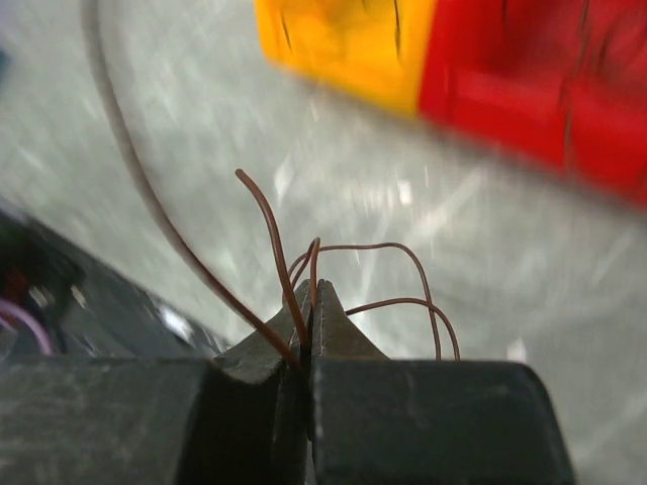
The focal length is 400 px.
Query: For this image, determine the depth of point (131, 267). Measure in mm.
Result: about 327mm
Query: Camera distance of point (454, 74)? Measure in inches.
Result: about 7.6in
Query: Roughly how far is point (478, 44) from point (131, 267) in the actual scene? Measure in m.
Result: about 0.298m
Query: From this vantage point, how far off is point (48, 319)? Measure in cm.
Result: about 34.8cm
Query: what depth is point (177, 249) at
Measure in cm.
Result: about 30.8cm
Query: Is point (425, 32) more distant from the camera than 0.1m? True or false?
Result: true
